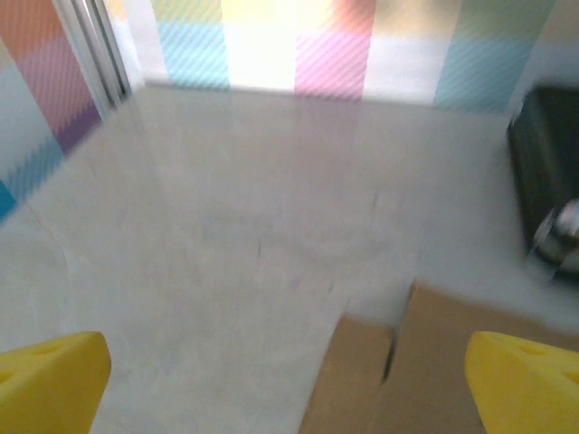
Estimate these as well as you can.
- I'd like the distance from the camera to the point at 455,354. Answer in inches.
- 8.4 in
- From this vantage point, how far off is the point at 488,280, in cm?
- 25.8 cm
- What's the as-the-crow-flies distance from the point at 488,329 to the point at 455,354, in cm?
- 3.2 cm
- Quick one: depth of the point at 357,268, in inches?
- 10.5 in
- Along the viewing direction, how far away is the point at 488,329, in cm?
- 22.5 cm
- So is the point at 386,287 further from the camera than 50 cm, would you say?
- No
